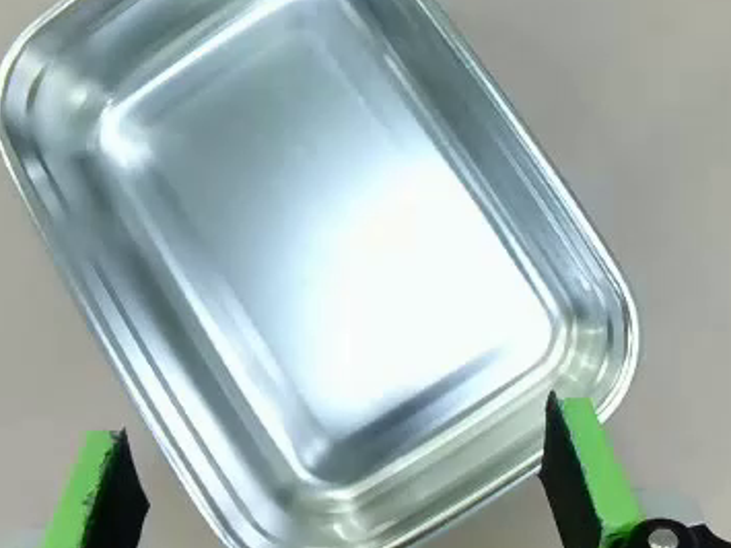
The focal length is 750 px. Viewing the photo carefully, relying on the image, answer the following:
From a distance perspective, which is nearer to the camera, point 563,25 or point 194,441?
point 194,441

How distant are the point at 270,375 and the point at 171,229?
2.41 inches

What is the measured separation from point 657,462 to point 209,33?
0.718 ft

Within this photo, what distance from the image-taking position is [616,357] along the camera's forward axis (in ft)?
0.65

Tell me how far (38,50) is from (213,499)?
5.67 inches

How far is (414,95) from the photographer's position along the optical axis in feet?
0.82

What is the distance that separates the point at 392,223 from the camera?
24.9cm

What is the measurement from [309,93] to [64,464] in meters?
0.16

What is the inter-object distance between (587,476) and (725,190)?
170 millimetres

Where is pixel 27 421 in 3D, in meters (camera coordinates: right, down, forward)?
(-0.124, 0.057, 0.254)

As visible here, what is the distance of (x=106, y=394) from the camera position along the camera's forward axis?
0.25 m

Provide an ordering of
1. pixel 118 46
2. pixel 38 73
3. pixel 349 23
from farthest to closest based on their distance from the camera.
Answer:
pixel 349 23
pixel 118 46
pixel 38 73

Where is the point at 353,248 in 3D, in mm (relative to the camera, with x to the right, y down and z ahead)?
(-4, -9, 250)

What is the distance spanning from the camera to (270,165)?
0.25 m

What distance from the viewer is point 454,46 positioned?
0.693ft

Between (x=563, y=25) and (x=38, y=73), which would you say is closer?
(x=38, y=73)

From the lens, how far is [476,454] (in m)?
0.24

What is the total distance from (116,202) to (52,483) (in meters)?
0.11

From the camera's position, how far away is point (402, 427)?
24.6cm

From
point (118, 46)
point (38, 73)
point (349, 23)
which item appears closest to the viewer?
point (38, 73)

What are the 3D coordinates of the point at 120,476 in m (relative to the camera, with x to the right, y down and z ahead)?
(-0.043, 0.037, 0.126)

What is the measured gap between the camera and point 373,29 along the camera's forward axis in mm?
252

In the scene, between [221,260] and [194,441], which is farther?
[221,260]
